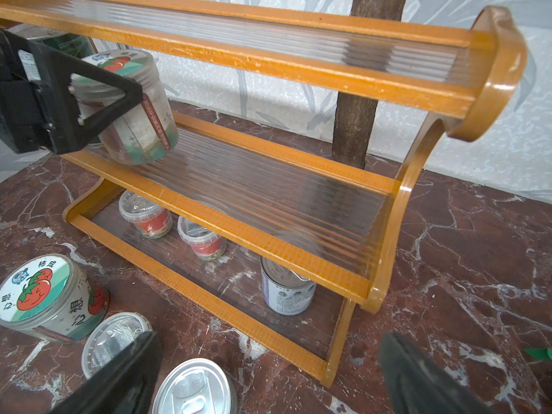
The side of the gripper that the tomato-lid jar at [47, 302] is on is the left.
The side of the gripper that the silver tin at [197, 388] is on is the left.
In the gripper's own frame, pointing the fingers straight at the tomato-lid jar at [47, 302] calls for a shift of 25.3cm left and 11.8cm down.
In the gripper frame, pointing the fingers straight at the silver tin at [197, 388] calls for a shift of 7.4cm left and 16.9cm down.
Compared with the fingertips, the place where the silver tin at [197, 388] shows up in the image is lower.
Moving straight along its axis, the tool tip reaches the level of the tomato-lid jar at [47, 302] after 12.7cm.
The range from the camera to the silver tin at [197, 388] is 23.5cm.
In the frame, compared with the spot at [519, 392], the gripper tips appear higher.
